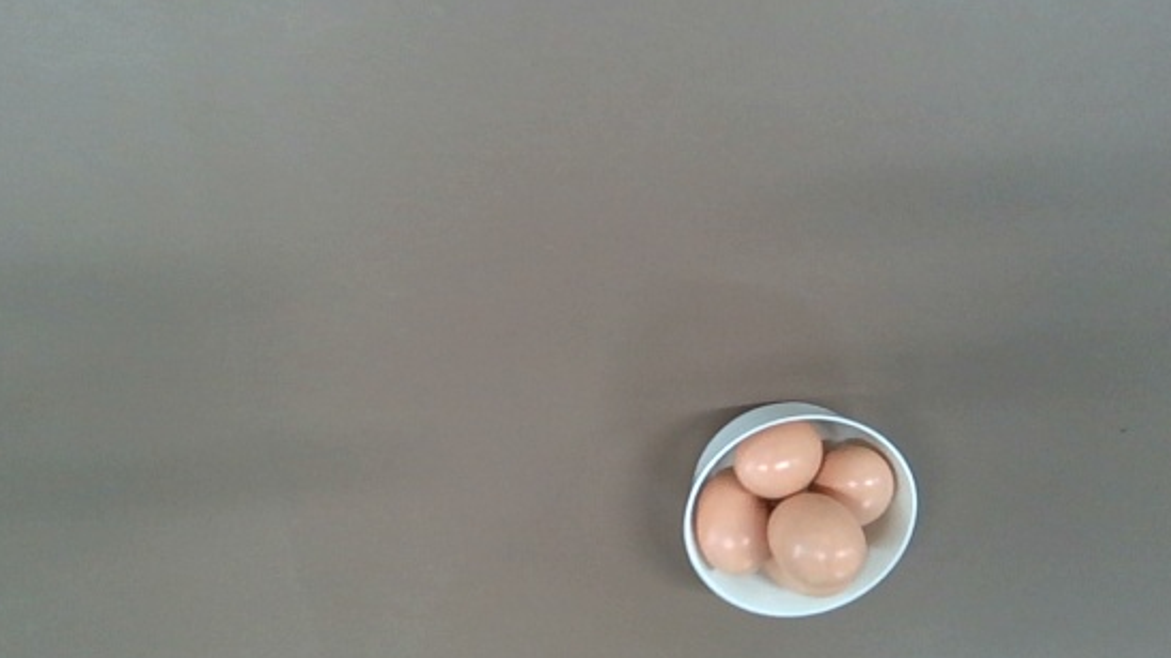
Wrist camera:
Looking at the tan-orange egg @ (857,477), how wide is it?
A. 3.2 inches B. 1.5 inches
B
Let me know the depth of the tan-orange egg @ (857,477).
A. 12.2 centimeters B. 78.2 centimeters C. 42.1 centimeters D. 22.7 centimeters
C
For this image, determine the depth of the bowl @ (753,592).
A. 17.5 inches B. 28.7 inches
A
